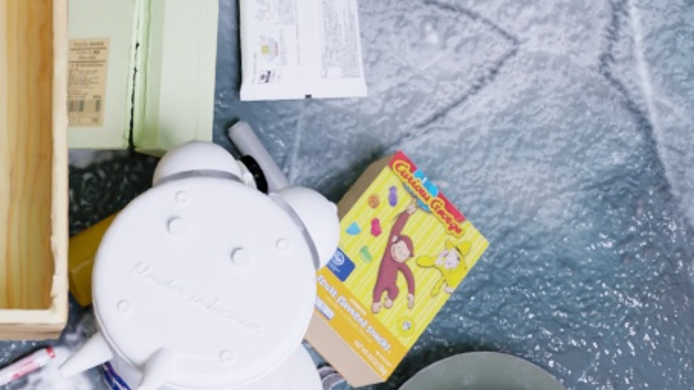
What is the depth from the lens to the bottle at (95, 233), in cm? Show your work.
Edges: (70, 295), (252, 156)
Actual span across the line of sight ≈ 14.7 cm
Span in pixels = √((252 − 70)² + (295 − 156)²) = 229 px
Focal length ≈ 1400 px
Distance from the camera = focal length × actual span ÷ span in pixels = 1400 × 14.7 ÷ 229 = 89.9 cm
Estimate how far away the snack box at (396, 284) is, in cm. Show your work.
Edges: (440, 189), (319, 353)
Actual span across the line of sight ≈ 13.4 cm
Span in pixels = √((440 − 319)² + (353 − 189)²) = 204 px
Distance from the camera = focal length × actual span ÷ span in pixels = 1400 × 13.4 ÷ 204 = 92.0 cm
